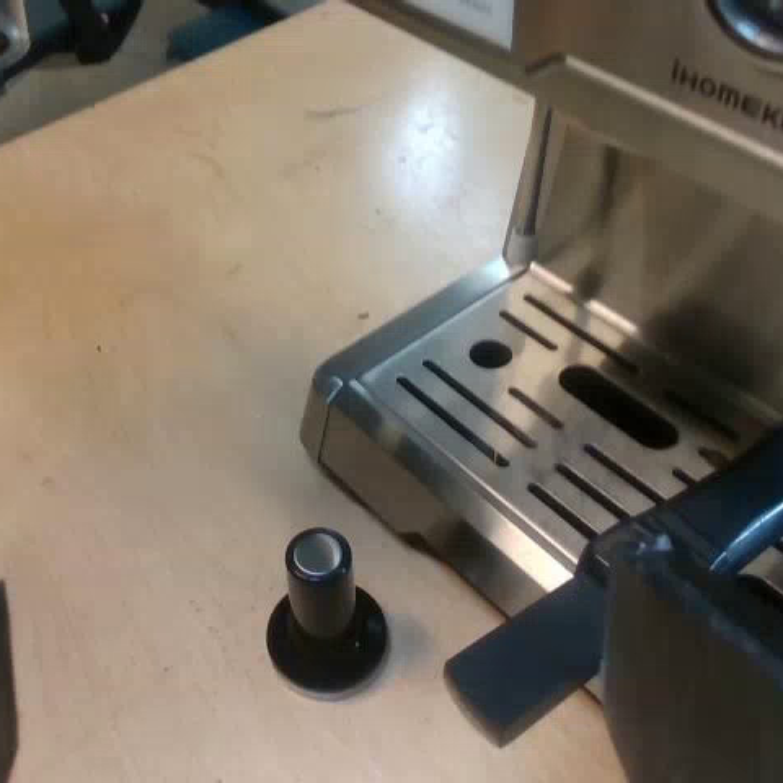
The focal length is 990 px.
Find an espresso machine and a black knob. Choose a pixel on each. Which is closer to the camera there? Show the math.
Espresso machine: at (597, 367), depth ~ 43.4 cm
Black knob: at (327, 632), depth ~ 38.9 cm
Comparison: 38.9 < 43.4
Closer: black knob
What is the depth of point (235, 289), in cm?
57.4
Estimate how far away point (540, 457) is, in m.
0.404
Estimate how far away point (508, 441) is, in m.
0.411
